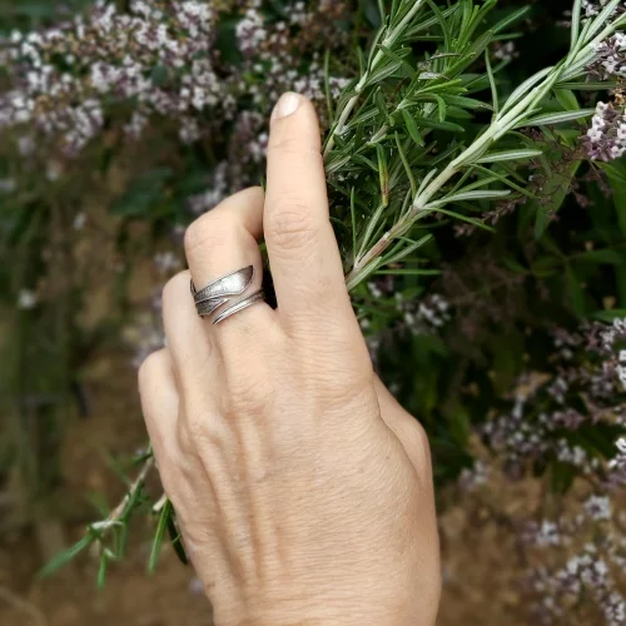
Query: The silver ring at (227, 294) and the spot at (351, 21): which is further from the camera?
Options: the silver ring at (227, 294) | the spot at (351, 21)
Result: the spot at (351, 21)
Query: From the camera, how far is the leaf at (471, 197)?
Options: 89mm | 338mm | 174mm
Result: 338mm
Query: Depth of the spot at (198, 460) from the viewer?
Options: 965mm | 599mm | 231mm | 372mm
Result: 372mm
Query: Is the spot at (188, 382) less than 700mm out from the lens?
Options: Yes | No
Result: Yes
Query: What's the z-distance of the spot at (274, 522) from the camera?
Options: 359mm | 623mm | 207mm | 1080mm
Result: 359mm
Query: Estimate the real-world distance between the silver ring at (227, 294) and the leaf at (471, 197).
Options: 42mm | 22mm | 149mm | 79mm
Result: 79mm
